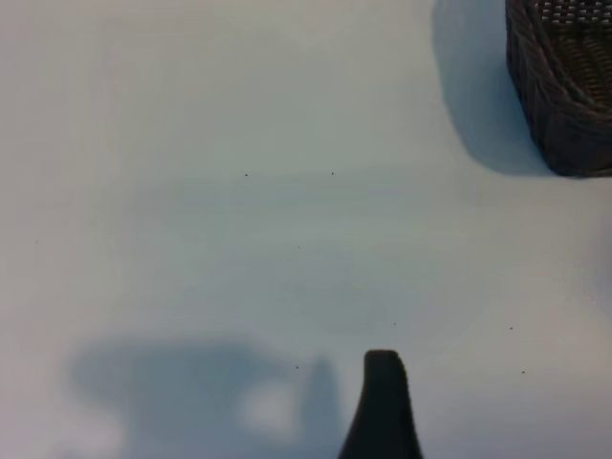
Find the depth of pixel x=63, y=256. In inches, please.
11.3
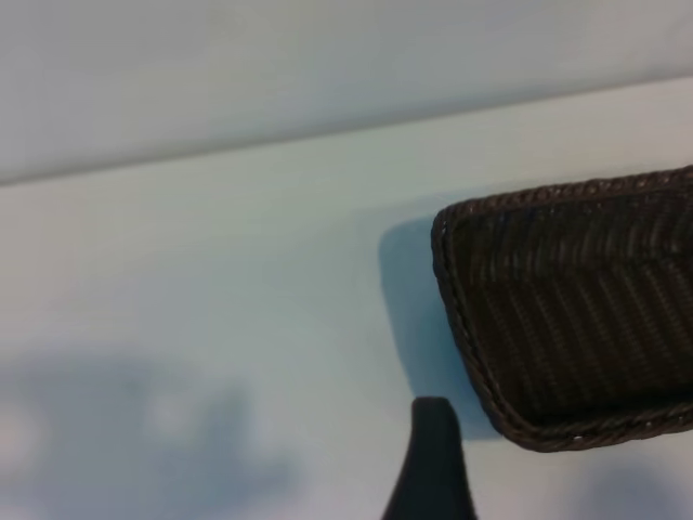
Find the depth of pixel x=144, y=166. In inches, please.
19.8
